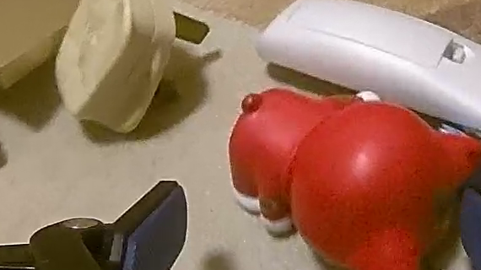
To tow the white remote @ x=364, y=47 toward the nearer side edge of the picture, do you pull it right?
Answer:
yes
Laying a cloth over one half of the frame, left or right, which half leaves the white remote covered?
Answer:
right
